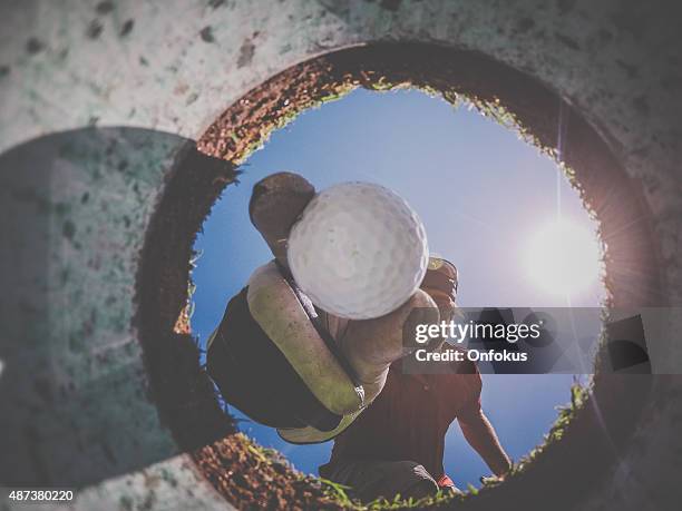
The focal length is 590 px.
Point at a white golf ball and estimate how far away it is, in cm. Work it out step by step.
Location: (358, 251)
Opposite edges: (290, 235), (426, 265)
Size in the image = sqrt((426 - 290)^2 + (265 - 235)^2) = 139 px
True size: about 4.3 cm
Depth = focal length * true size / size in the image = 590 * 4.3 / 139 = 18.3 cm
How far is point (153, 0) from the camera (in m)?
0.178
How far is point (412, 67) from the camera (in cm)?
21.5
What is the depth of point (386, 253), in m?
0.179
